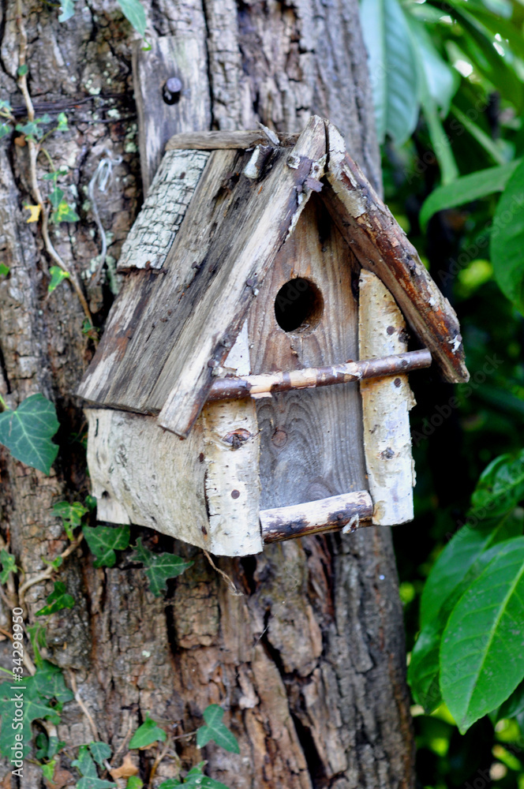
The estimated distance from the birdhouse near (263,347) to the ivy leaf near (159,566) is 6.7in.
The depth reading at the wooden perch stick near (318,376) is 20.6in.
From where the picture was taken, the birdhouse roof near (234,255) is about 20.0in away.
